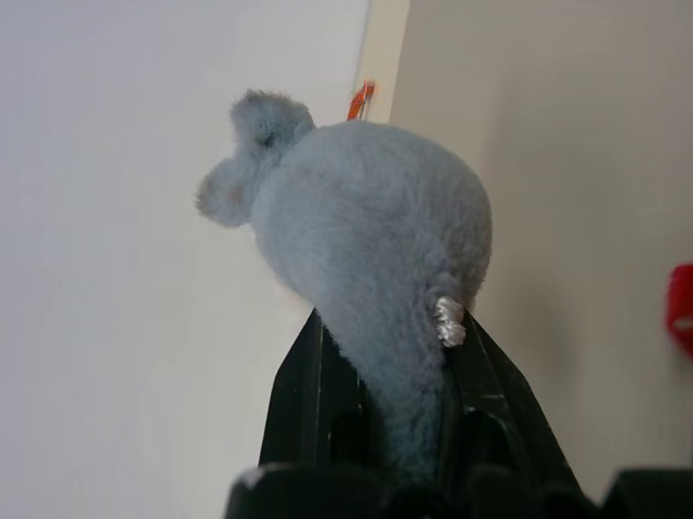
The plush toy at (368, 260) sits 69 mm from the camera.
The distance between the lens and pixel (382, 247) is 69 mm.
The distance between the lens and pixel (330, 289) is 69 mm.
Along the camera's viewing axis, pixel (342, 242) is 70 mm out.
